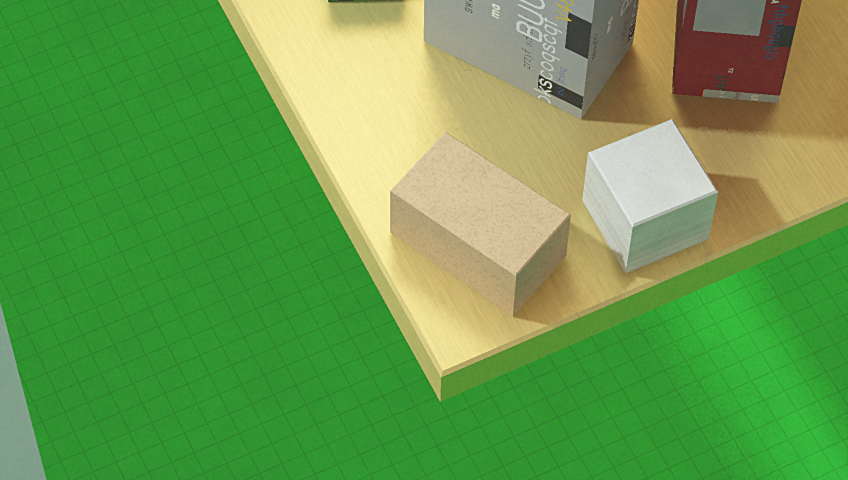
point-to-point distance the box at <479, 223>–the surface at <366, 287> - 0.97 m
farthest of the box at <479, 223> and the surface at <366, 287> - the surface at <366, 287>
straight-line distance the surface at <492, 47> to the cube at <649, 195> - 0.13 m
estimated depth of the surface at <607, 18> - 1.30 m
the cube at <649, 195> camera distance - 1.28 m
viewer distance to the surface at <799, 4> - 1.29 m
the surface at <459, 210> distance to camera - 1.28 m
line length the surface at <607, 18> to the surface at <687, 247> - 0.12 m
